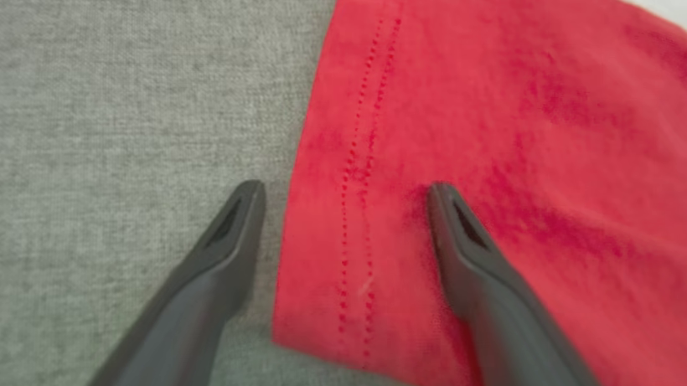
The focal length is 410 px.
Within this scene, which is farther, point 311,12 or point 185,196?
point 311,12

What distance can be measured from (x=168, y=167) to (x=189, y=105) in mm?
16

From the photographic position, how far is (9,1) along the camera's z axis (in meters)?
0.094

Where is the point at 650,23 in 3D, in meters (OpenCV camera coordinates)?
(0.099, -0.054, 0.128)

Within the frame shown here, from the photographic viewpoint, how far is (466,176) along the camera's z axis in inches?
4.04

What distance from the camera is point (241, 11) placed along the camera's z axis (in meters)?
0.103

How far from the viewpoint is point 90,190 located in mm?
82

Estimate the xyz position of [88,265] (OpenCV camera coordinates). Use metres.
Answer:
(-0.050, 0.014, 0.078)

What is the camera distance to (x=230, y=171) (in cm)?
9.0

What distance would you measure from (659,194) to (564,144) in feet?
0.095

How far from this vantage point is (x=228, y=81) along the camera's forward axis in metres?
0.097

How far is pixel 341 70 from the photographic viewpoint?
0.104 m

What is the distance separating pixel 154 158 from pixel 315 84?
0.042 metres

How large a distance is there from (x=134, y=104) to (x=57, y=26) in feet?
0.103

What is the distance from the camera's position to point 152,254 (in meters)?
0.081

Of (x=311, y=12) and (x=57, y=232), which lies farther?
(x=311, y=12)

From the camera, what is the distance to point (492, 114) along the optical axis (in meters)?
0.109

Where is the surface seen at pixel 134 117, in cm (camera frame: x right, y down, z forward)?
(-4.7, -1.7, 8.9)

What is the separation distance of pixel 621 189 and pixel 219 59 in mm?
109

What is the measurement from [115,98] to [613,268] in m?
0.124

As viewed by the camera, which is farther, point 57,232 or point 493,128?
point 493,128
